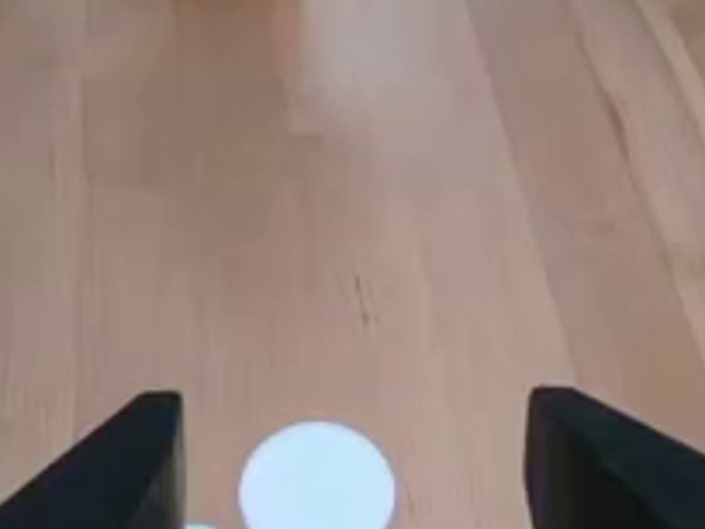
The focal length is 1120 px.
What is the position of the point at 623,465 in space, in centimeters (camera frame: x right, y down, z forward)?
(2.1, 1.5, 8.8)

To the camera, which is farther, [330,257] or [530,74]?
[530,74]

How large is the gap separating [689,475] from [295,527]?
24.4cm

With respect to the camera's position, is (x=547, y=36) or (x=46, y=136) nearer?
(x=46, y=136)

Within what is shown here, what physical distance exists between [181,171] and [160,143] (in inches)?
0.81

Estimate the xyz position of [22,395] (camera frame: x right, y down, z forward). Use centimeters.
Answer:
(-12.7, 5.0, 42.1)

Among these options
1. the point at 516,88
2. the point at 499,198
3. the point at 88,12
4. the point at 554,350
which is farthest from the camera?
the point at 88,12

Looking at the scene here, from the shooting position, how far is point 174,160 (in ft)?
1.626

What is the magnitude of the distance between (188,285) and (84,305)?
0.141ft

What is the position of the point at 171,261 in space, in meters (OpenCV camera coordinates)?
(-0.076, -0.002, 0.461)

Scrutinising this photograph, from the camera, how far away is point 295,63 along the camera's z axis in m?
0.535

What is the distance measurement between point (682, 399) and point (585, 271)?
0.066m

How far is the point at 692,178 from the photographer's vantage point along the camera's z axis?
0.487 metres

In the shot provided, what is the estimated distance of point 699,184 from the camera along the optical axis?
48.4cm

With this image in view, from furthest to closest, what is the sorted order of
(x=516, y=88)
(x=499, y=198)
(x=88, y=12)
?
(x=88, y=12), (x=516, y=88), (x=499, y=198)

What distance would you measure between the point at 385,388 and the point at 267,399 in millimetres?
44

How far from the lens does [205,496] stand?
1.302 feet

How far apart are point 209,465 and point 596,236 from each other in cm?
18.5

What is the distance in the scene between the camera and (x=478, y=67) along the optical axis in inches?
20.92

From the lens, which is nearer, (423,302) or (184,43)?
(423,302)

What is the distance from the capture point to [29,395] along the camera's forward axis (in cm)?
42.1

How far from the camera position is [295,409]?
41.8 cm

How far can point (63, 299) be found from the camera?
0.450m
